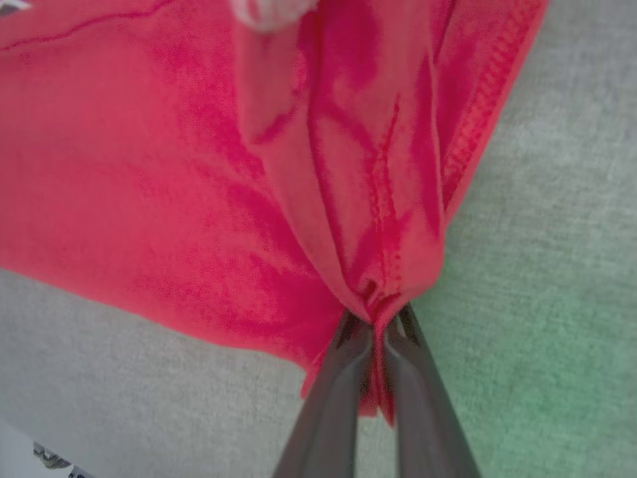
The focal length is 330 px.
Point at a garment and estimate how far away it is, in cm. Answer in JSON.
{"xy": [208, 170], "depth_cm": 10.0}
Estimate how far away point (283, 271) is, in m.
0.099
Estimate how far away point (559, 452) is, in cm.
9.2
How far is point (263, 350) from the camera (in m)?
0.106
